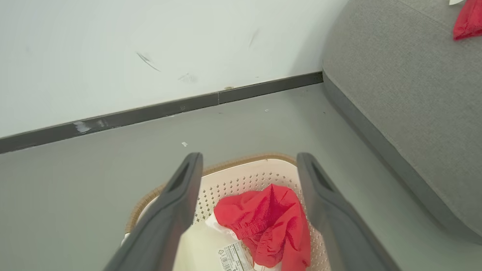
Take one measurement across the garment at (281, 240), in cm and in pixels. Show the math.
Actual size ≈ 15.7 cm
Endpoints: (238, 194), (306, 267)
Size in pixels = √((306 - 238)² + (267 - 194)²) = 100 px
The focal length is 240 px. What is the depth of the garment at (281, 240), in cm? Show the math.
Depth = focal length × actual size / size in pixels = 240 × 15.7 / 100 = 37.7 cm
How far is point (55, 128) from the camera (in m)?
0.57
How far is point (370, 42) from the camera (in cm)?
48.9
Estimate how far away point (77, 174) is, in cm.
52.1
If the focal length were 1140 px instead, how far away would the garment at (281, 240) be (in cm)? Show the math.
Depth = focal length × actual size / size in pixels = 1140 × 15.7 / 100 = 179.0 cm
